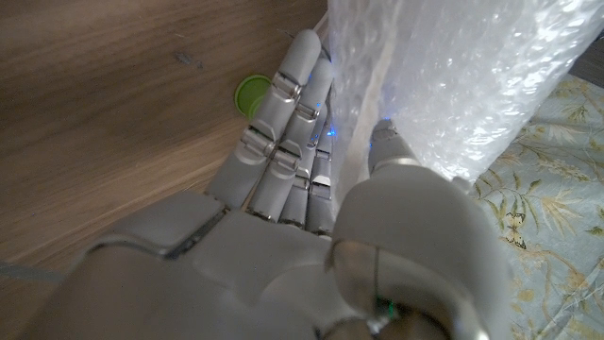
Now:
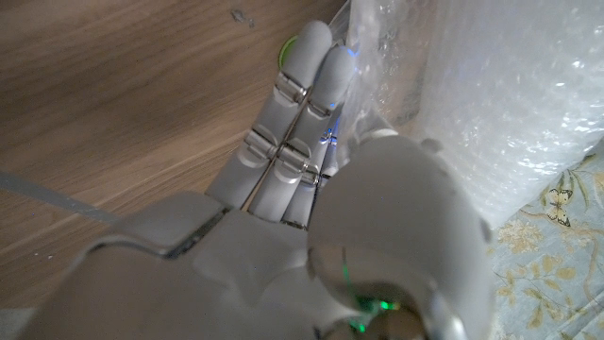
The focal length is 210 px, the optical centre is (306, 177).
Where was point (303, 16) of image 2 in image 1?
[256, 58]
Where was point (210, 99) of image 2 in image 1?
[157, 139]
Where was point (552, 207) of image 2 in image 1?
[509, 230]
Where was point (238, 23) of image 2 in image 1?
[183, 64]
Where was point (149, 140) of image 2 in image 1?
[81, 184]
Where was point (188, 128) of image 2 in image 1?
[131, 170]
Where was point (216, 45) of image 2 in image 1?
[159, 87]
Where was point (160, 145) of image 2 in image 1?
[97, 189]
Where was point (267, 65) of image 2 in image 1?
[221, 104]
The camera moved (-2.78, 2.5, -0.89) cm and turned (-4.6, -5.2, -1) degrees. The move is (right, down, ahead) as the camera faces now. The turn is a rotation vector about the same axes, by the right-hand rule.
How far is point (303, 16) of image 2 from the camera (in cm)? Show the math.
Match in image 1: (256, 58)
Lens distortion: small, but non-square pixels can throw off triangulation
Estimated depth: about 22.8 cm
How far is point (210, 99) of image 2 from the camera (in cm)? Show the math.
Match in image 1: (157, 139)
Lens distortion: small, but non-square pixels can throw off triangulation
Estimated depth: about 24.4 cm
